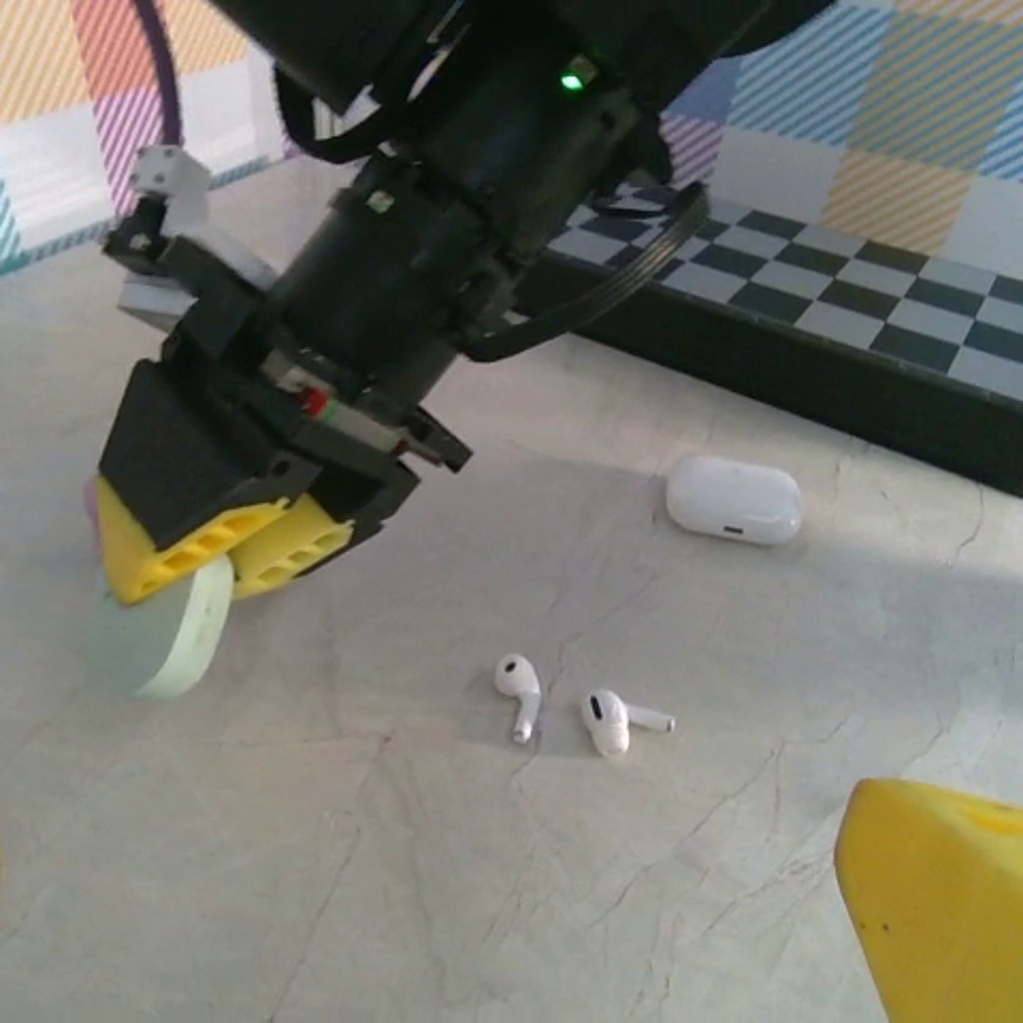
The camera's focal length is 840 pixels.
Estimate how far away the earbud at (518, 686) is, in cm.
29.8
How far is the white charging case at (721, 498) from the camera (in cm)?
36.4
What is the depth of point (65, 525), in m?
0.38
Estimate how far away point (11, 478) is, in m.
0.40
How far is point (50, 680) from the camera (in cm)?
31.0
